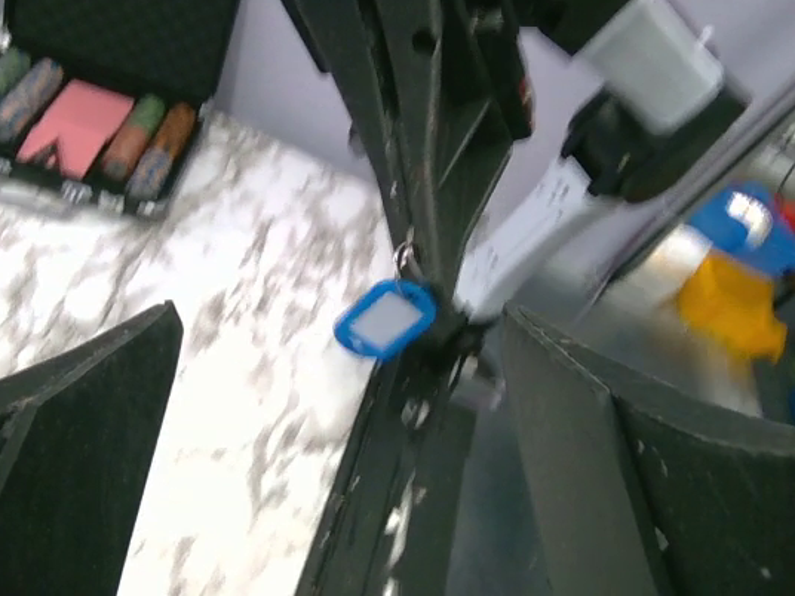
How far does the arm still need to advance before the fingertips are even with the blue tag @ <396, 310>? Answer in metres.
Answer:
0.024 m
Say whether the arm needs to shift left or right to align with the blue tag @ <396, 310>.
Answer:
right
